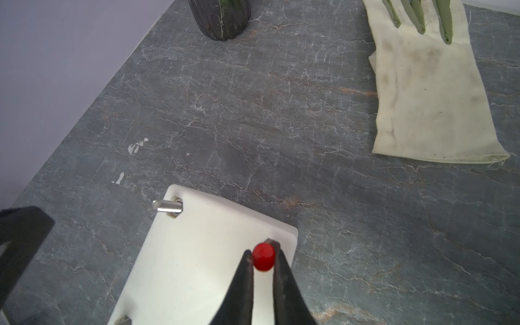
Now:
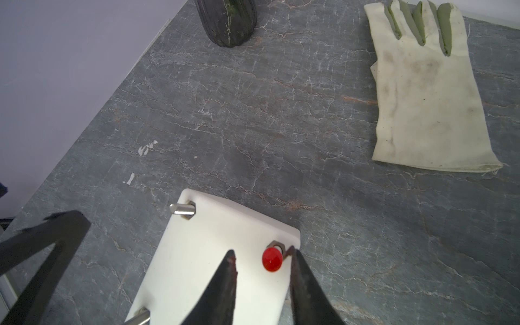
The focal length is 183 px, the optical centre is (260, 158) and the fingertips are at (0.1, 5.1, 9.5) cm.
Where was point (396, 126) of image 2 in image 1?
[396, 117]
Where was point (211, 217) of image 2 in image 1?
[200, 214]
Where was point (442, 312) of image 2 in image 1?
[450, 313]
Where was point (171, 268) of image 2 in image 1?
[155, 272]
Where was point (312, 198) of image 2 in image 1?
[310, 194]
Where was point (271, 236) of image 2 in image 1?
[265, 233]
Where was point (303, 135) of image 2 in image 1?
[300, 129]
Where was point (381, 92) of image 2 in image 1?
[380, 82]
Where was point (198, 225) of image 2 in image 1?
[186, 224]
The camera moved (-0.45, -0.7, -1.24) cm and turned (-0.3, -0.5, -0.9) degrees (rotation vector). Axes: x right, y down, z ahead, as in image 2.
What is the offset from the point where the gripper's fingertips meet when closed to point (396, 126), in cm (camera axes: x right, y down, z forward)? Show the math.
Match in image 1: (396, 117)
Lens distortion: small
With the camera's turn undone = (396, 117) rotated by (0.3, 0.5, 0.9) degrees = (399, 118)
Disparity in y = 118 - 126 = -8 px, too small to triangulate
Estimated depth ~ 22.9 cm
Right of the camera ~ 16.9 cm
Down from the camera ~ -3.7 cm
From the fingertips = (right, down, depth) - fingertips = (16.9, -3.7, 22.9) - (0.1, 5.1, 9.5) = (16.8, -8.8, 13.4) cm
Between the fingers? no
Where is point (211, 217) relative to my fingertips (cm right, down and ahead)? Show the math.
Match in image 1: (200, 214)
Lens distortion: small
With the camera's turn undone = (200, 214) rotated by (0.3, 0.5, 0.9) degrees = (201, 212)
Disparity in x = 201 - 211 = -10 px
Pixels from centre = 201 - 260 = -59 px
Depth = (focal length * move right - pixels from centre * move ahead) / disparity = (183 * (-0.45) - (-59) * (-1.24)) / (-10) = (-82.35 - 73.16) / (-10) = -155.51 / (-10) = 15.6 cm
Right of the camera ~ -4.2 cm
Down from the camera ~ 4.7 cm
From the fingertips = (right, down, depth) - fingertips = (-4.2, 4.7, 15.6) - (0.1, 5.1, 9.5) = (-4.3, -0.4, 6.1) cm
Between the fingers? no
